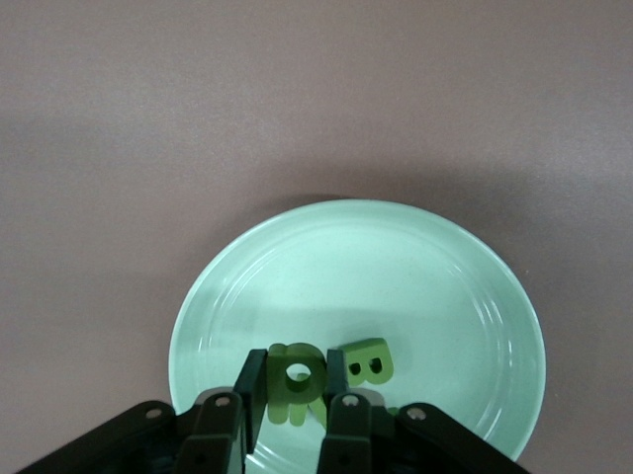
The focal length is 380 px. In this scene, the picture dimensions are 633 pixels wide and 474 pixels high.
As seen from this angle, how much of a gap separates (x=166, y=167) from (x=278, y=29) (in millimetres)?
94

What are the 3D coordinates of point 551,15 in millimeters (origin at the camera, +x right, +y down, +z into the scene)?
(116, -113, 190)

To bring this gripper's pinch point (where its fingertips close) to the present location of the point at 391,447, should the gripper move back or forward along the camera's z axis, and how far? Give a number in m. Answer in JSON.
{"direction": "back", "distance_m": 0.058}

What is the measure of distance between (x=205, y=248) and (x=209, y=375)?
0.075 meters

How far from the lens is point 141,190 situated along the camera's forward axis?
0.699 ft

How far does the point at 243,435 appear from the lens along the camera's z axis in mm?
117

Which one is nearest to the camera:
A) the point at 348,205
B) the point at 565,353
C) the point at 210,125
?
the point at 348,205

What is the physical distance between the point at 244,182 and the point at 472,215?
12.7 centimetres

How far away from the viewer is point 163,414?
0.109m

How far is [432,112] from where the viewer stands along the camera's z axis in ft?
0.659

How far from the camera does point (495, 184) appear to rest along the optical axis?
207 millimetres

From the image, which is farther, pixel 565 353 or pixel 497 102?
pixel 565 353

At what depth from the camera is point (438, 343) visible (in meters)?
0.222

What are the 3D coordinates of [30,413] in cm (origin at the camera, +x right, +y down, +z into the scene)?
(-18.6, 11.1, 24.5)

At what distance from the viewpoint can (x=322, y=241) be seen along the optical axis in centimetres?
21.0

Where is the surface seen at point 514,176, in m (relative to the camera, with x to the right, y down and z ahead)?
(0.106, -0.035, 0.206)

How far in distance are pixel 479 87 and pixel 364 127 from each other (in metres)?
0.063

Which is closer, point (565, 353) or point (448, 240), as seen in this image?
point (448, 240)

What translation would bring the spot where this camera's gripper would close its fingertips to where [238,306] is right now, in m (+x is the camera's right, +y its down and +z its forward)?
(-0.036, -0.025, 0.055)

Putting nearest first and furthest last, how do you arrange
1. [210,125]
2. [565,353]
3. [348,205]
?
[348,205]
[210,125]
[565,353]

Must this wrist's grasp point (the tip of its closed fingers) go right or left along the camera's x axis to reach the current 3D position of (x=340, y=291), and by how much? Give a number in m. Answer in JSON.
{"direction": "right", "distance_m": 0.022}

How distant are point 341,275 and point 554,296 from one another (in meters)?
0.123

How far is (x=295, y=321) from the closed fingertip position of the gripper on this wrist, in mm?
60

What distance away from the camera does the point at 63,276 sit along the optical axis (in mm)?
224

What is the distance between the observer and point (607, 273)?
0.215m

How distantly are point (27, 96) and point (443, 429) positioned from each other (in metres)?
0.252

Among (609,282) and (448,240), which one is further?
(609,282)
